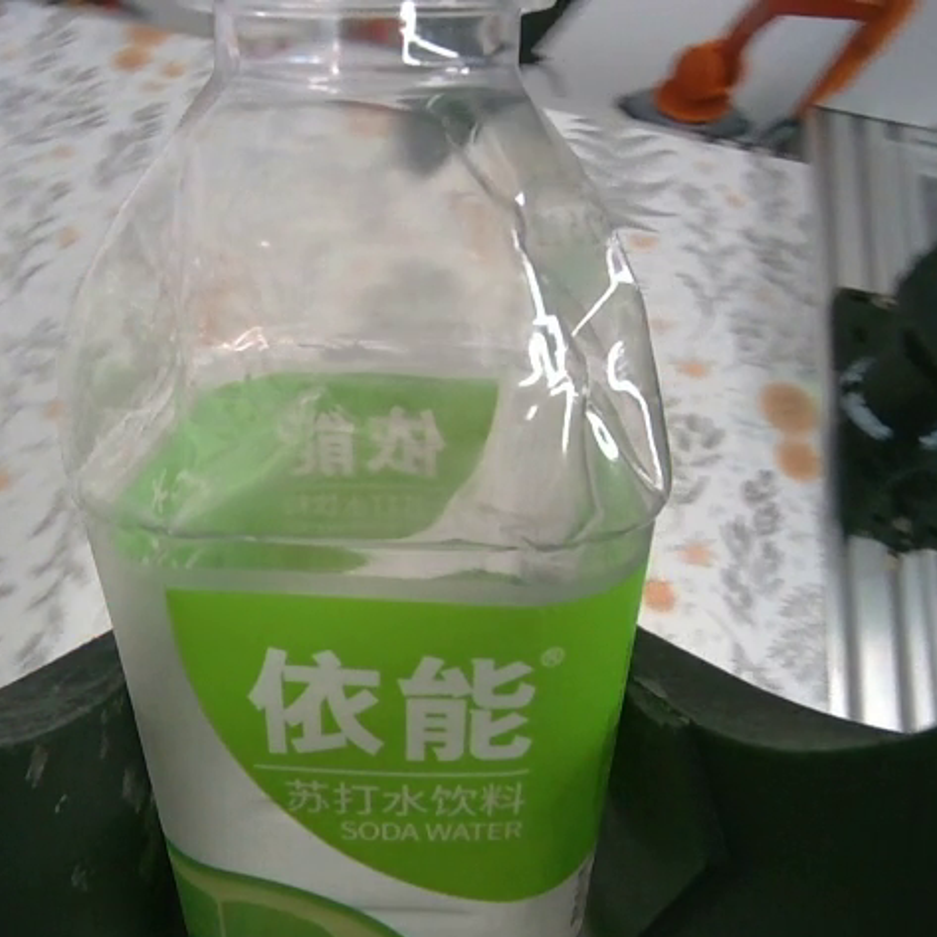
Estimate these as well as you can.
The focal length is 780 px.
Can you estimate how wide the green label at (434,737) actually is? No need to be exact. about 38 mm
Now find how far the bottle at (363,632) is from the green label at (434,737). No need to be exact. about 12 mm
